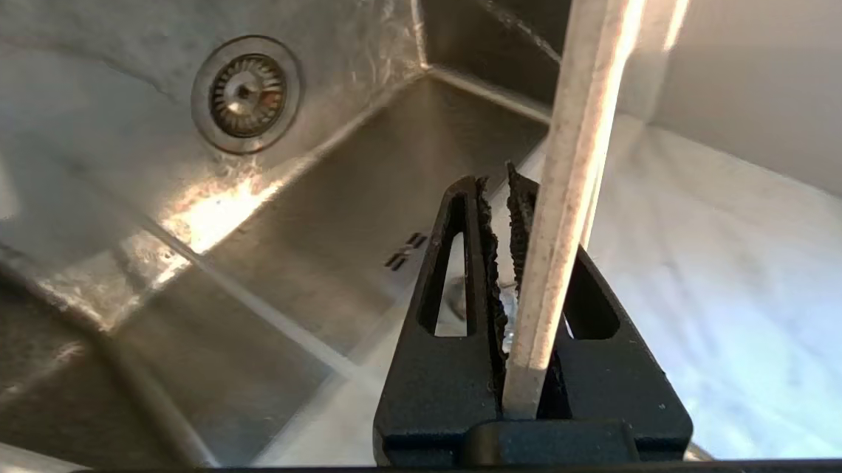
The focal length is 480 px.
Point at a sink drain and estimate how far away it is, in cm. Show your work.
Pixel: (246, 90)
Edges: (246, 37), (246, 153)
Span in pixels = 153 - 37 = 116 px
Physical span ~ 11.2 cm
Distance from the camera = focal length * physical span / span in pixels = 480 * 11.2 / 116 = 46.3 cm
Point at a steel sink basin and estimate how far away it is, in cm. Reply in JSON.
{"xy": [144, 375], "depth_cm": 40.7}
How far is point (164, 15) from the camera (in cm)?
36.5
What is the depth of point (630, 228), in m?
0.595
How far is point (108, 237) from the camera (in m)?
0.403
